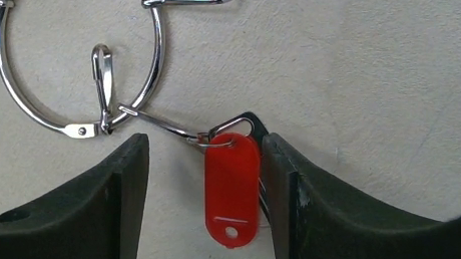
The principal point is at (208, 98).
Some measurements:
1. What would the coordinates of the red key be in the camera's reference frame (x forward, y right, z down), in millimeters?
[157, 10, 28]
